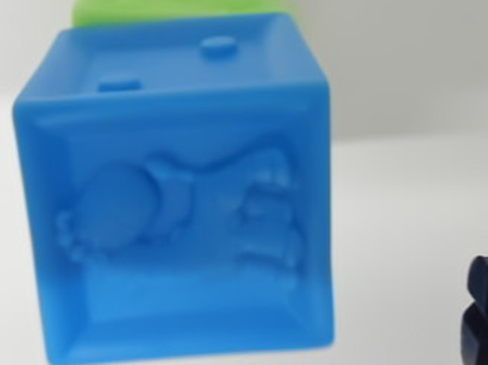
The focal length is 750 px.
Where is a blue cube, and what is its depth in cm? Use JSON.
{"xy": [175, 138], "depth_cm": 12.9}
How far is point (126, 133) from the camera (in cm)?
12.8
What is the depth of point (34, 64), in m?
0.233
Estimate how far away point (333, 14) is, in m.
0.227
